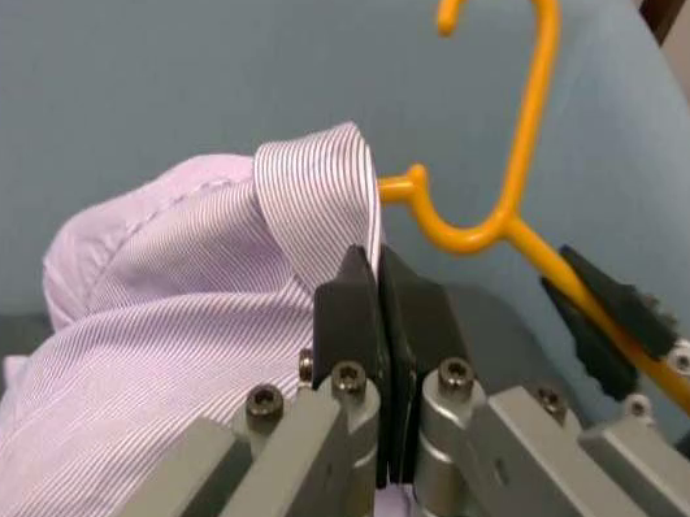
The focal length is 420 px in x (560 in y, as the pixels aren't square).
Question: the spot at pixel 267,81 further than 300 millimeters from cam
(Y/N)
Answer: Y

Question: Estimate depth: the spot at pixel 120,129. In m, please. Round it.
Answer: Somewhere near 0.48 meters.

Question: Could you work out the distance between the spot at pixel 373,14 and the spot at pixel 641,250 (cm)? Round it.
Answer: Just about 38 centimeters.

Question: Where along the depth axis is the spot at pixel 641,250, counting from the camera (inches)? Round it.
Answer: Approximately 20 inches.

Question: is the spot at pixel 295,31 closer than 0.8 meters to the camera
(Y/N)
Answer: Y

